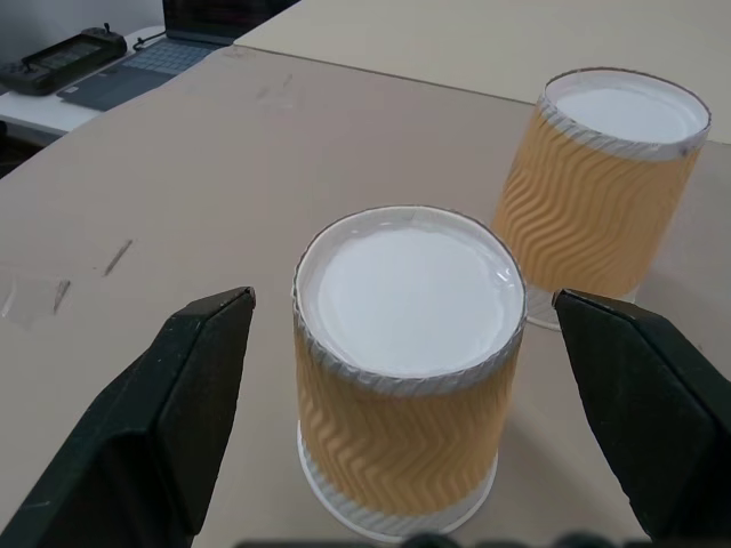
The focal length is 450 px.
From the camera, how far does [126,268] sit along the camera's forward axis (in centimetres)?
21.1

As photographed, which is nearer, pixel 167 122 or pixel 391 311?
pixel 391 311

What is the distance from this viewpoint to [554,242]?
17.0 centimetres

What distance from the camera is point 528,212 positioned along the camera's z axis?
175 mm

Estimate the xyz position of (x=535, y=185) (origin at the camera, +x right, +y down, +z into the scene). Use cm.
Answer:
(6.4, -3.3, 16.9)

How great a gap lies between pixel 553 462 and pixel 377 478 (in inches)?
2.70

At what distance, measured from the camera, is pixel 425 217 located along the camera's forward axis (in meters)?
0.119

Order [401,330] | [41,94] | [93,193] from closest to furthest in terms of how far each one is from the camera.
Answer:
[401,330]
[93,193]
[41,94]

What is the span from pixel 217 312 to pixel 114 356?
119mm

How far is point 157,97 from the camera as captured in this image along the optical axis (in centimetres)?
33.0

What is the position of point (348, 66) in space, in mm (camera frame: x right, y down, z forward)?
(-12, -166, 360)

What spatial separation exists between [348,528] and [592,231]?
0.423ft

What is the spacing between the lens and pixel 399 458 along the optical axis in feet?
0.348

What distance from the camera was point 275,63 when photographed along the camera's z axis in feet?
1.206

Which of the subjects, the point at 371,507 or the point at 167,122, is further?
the point at 167,122

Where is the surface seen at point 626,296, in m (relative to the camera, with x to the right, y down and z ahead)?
(0.106, 0.009, 0.181)

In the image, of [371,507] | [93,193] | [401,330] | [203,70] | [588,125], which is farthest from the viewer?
[203,70]

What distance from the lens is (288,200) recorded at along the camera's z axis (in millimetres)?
244

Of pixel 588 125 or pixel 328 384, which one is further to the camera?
pixel 588 125

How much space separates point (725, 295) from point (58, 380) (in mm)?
279

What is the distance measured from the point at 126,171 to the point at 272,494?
211 millimetres

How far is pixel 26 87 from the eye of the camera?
696 mm
